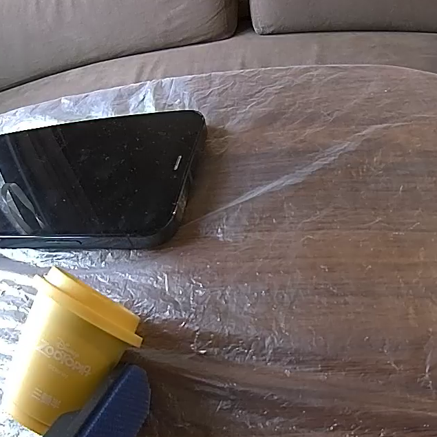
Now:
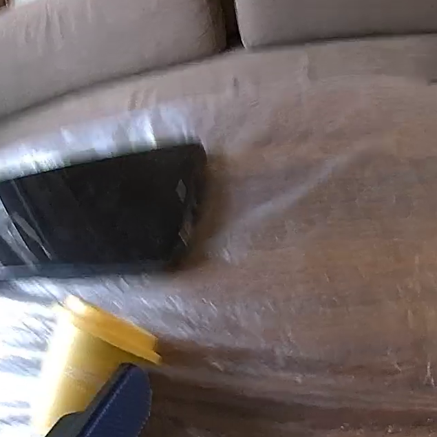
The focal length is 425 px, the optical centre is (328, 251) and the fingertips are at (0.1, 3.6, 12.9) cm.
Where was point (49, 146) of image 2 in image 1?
[47, 111]
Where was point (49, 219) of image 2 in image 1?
[42, 186]
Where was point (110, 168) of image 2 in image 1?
[106, 136]
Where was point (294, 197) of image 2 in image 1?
[296, 181]
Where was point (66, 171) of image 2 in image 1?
[62, 136]
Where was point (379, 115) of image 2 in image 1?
[390, 104]
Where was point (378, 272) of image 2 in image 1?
[380, 264]
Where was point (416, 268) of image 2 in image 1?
[420, 262]
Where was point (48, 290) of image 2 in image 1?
[32, 259]
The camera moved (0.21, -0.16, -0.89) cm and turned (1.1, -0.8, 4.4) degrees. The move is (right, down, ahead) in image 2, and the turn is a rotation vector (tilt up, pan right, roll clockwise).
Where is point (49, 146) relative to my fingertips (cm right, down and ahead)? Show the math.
Match in image 1: (47, 111)
Lens distortion: too large to triangulate
Estimated depth ~ 21.2 cm
Right of the camera ~ -17.0 cm
Down from the camera ~ -6.4 cm
From the fingertips = (right, down, depth) - fingertips = (-17.0, -6.4, 21.2) - (0.1, 3.6, 12.9) = (-17.1, -10.0, 8.3) cm
If I closed now, would that point be between the fingertips? no
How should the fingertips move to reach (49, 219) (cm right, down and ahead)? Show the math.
Match in image 1: (42, 186)
Lens distortion: too large to triangulate
Estimated depth ~ 16.7 cm
Right of the camera ~ -13.0 cm
Down from the camera ~ -1.5 cm
From the fingertips = (right, down, depth) - fingertips = (-13.0, -1.5, 16.7) - (0.1, 3.6, 12.9) = (-13.1, -5.1, 3.8) cm
If I closed now, would that point be between the fingertips? no
